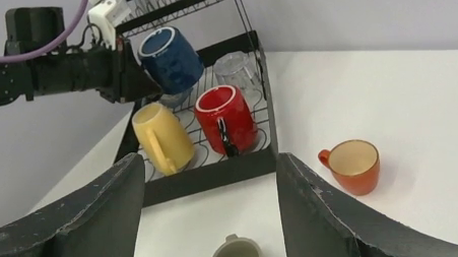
camera-to-yellow cup at [169, 146] distance: 66.0 cm
Euclidean the blue mug at [166, 53]–the red cup at [222, 113]: 13.1 cm
the red cup at [222, 113] camera range: 61.6 cm
object width the blue mug at [166, 53]: 11.1 cm
measured depth of the blue mug at [166, 53]: 63.1 cm
